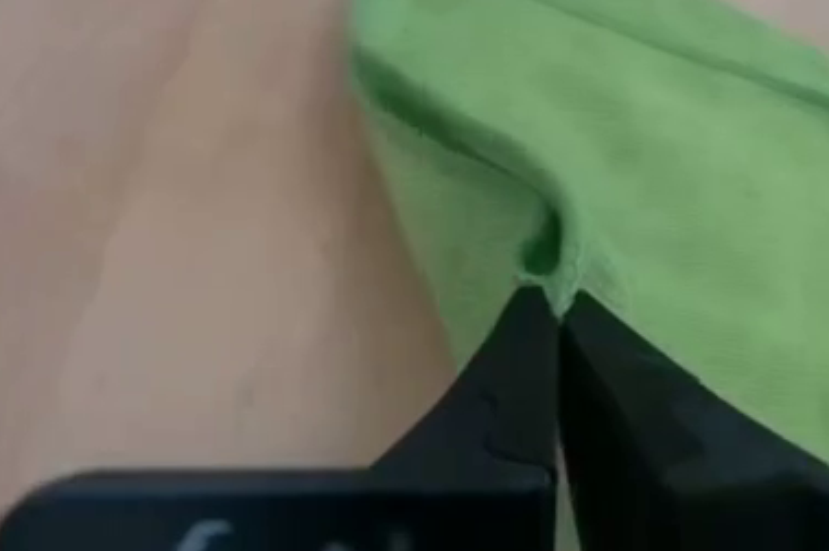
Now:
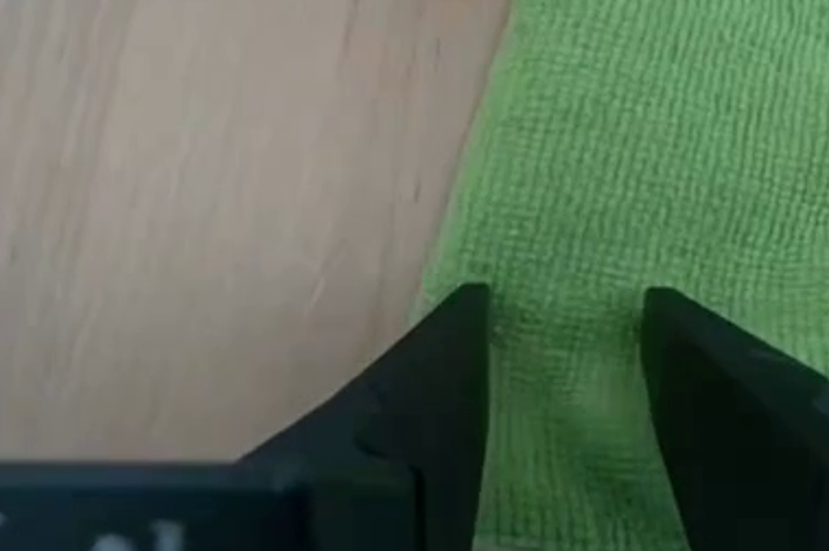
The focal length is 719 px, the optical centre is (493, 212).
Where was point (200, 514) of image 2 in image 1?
on the gripper
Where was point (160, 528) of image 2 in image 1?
on the gripper
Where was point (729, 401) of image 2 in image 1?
on the gripper
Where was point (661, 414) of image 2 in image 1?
on the gripper
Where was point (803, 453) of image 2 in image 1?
on the gripper
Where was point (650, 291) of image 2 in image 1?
on the gripper
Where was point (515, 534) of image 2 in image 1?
out of view
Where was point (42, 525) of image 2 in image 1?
on the gripper
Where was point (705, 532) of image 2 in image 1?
on the gripper
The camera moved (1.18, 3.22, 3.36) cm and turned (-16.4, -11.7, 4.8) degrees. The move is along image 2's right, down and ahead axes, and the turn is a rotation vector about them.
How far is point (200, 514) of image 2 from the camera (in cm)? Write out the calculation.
Same point in image 1: it moves with the camera, so can't triangulate
Depth ≈ 3.6 cm
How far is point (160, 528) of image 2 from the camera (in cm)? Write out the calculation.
Same point in image 1: it moves with the camera, so can't triangulate
Depth ≈ 3.7 cm
